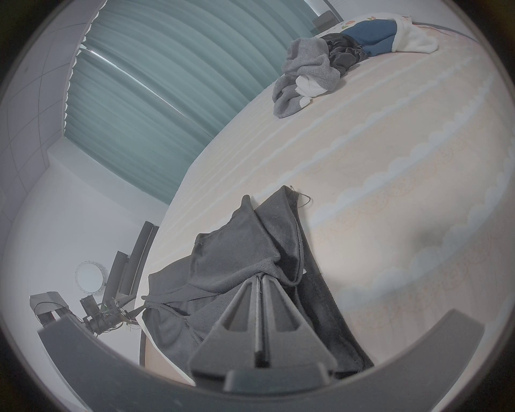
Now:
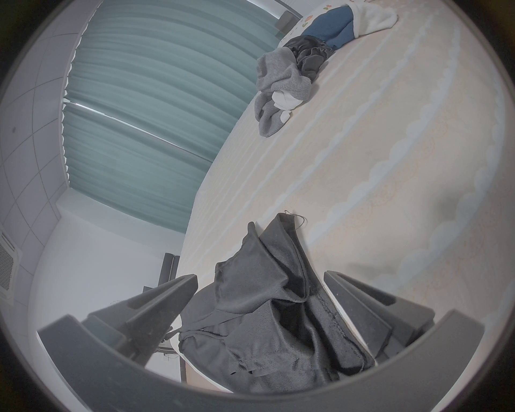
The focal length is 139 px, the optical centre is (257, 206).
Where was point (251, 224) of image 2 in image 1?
[246, 197]
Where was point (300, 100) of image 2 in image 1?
[324, 90]
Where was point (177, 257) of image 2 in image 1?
[156, 227]
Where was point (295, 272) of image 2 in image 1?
[290, 252]
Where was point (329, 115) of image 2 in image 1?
[353, 108]
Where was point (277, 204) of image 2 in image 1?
[280, 181]
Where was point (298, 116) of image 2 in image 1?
[319, 103]
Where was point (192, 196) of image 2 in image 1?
[185, 168]
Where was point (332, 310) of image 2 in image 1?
[329, 301]
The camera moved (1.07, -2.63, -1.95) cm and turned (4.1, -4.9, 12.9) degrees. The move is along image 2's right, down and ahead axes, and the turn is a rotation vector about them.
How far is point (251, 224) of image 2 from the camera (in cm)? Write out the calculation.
In image 1: (246, 197)
Lens distortion: small
With the camera's turn undone = (246, 197) rotated by (-4.1, 4.9, -12.9) degrees = (257, 208)
Parallax in y = 208 - 224 = -16 px
Pixels from centre = 208 - 206 = 2 px
Depth = (focal length * move down - pixels from centre * move ahead) / parallax = (139 * (-2.63) - 2 * (-1.95)) / (-16) = (-365.57 - (-3.9)) / (-16) = -361.67 / (-16) = 22.6 cm
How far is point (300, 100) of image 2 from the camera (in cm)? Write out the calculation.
In image 1: (324, 90)
Lens distortion: too large to triangulate
Depth: about 24.0 cm
